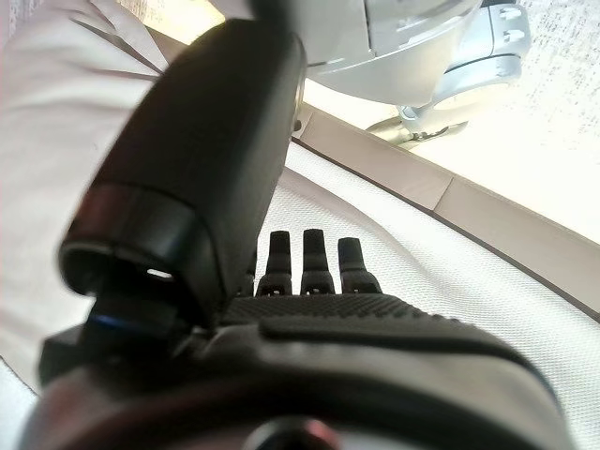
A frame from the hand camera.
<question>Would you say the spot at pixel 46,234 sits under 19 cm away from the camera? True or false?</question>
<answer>False.</answer>
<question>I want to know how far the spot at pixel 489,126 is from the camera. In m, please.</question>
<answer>0.502 m.</answer>
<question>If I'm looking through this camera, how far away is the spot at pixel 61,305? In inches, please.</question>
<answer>17.8 in.</answer>
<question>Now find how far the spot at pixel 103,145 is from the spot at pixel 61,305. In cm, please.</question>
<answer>26.4 cm.</answer>
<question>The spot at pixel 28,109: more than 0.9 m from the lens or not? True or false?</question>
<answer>False.</answer>
